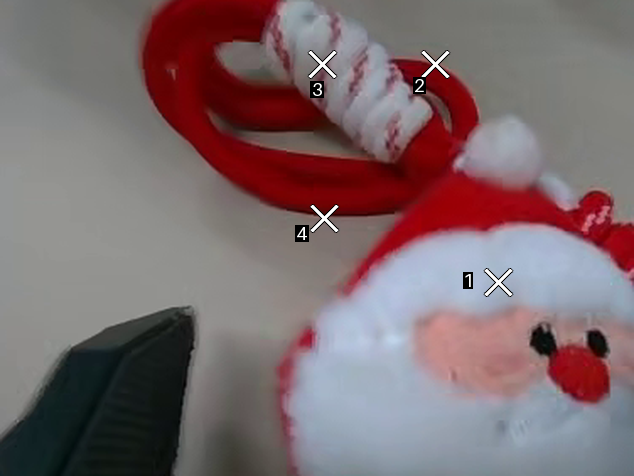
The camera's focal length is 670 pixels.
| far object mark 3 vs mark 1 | mark 3 |
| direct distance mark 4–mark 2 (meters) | 0.039 |
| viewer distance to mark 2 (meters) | 0.133 |
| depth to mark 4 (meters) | 0.126 |
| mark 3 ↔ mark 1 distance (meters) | 0.049 |
